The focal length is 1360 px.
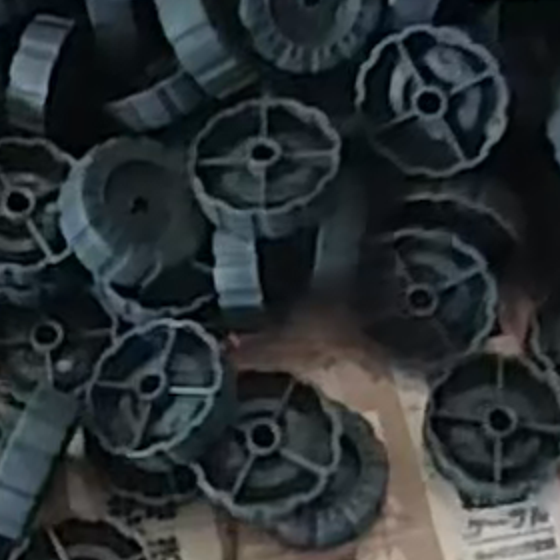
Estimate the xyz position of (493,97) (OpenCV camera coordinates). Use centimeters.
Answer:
(5.5, -4.8, 36.3)

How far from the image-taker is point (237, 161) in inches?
14.18

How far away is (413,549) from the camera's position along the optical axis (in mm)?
368

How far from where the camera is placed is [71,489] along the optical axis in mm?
369

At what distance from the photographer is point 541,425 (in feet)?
1.230

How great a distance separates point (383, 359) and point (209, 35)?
10.4cm

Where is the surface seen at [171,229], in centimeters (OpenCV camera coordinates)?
(-2.9, -1.4, 36.3)

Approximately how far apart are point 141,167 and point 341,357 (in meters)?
0.080

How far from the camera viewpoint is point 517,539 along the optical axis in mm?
371

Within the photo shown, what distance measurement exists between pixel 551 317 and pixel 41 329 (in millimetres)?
143

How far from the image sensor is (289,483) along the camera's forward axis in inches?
13.86

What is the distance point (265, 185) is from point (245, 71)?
0.108ft

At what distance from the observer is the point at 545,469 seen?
14.71 inches

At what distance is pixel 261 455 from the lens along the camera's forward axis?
0.349 m

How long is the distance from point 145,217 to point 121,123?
32 mm

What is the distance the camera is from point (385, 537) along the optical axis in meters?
0.369

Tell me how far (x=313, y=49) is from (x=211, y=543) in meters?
0.134

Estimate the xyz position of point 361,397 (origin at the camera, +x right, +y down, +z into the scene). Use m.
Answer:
(0.023, 0.033, 0.384)
